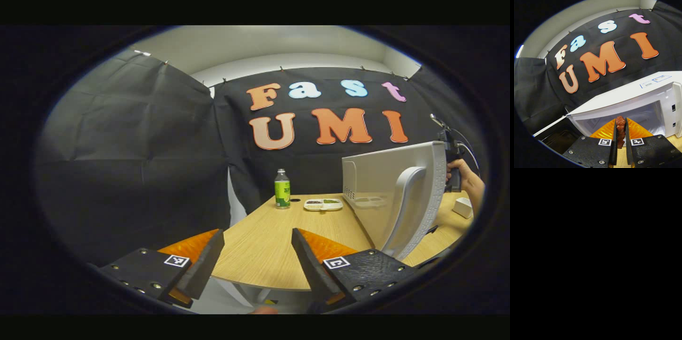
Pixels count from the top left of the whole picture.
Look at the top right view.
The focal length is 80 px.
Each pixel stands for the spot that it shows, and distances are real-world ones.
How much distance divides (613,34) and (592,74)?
44.7cm

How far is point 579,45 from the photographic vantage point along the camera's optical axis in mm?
671

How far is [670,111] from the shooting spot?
0.093 meters

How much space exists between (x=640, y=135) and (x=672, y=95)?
11.3 centimetres

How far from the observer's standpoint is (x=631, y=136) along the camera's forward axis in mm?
66

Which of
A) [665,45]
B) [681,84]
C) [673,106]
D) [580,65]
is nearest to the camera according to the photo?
[681,84]

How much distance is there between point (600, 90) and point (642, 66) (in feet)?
1.319

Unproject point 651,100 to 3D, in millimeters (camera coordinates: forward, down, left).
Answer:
(114, 39, -101)

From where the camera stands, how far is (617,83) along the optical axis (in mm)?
561

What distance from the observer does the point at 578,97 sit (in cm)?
74.8

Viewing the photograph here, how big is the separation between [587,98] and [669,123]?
66.5 cm

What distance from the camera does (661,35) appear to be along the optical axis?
33.2cm

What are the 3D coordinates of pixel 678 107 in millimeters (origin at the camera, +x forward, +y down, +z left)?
(76, 57, -158)

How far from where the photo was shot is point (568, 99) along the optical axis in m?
0.812

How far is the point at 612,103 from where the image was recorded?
0.503ft

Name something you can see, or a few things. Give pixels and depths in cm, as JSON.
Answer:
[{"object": "white microwave oven", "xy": [657, 93], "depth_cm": 10.6}]

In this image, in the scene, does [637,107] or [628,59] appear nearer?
[637,107]

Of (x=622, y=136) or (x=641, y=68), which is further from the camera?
(x=641, y=68)
